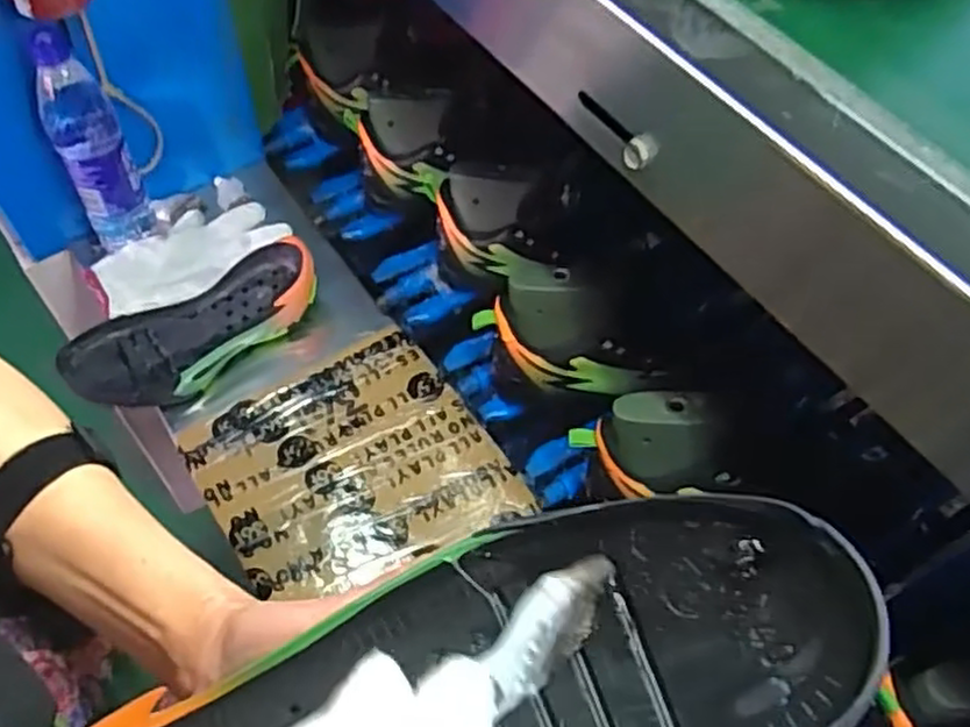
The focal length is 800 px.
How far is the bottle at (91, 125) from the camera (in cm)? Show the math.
Edge pixels: (34, 28), (136, 239)
Physical size: about 21.8 cm
Apparent size = sqrt((136 - 34)^2 + (239 - 28)^2) = 234 px
Depth = focal length * physical size / apparent size = 800 * 21.8 / 234 = 74.5 cm
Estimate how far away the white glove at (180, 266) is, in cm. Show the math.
Edge pixels: (109, 318), (288, 225)
Physical size: about 20.6 cm
Apparent size = sqrt((288 - 109)^2 + (318 - 225)^2) = 202 px
Depth = focal length * physical size / apparent size = 800 * 20.6 / 202 = 81.6 cm
